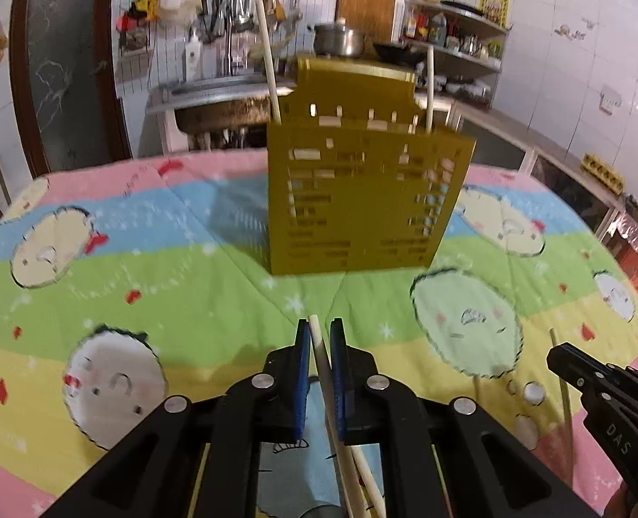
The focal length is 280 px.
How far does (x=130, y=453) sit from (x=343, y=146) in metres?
0.178

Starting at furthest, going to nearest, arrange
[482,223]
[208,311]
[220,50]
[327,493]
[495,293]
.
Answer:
1. [220,50]
2. [482,223]
3. [495,293]
4. [208,311]
5. [327,493]

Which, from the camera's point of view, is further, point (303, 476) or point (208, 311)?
point (208, 311)

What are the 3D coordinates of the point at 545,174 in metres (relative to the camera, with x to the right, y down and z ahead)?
(1.145, -0.427, 1.027)

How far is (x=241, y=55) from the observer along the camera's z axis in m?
1.099

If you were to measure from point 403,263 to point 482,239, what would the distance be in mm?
126

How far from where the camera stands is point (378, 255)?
9.24 inches

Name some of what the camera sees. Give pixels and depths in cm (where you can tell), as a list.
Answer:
- cartoon-print quilt [160, 288]: 20.6 cm
- yellow slotted utensil holder [364, 206]: 19.9 cm
- pale chopstick [326, 378]

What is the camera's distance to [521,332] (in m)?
0.202

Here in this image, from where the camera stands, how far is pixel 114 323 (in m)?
0.176

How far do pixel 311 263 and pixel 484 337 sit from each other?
0.522 feet

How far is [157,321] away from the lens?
0.606 feet

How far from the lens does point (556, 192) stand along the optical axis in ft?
3.723

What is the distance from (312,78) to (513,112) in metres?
2.006

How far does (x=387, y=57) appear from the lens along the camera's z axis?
1.184m

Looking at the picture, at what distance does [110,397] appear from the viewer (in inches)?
5.31

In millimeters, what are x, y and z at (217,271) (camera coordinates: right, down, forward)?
(-85, 10, 225)

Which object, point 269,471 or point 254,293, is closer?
point 269,471
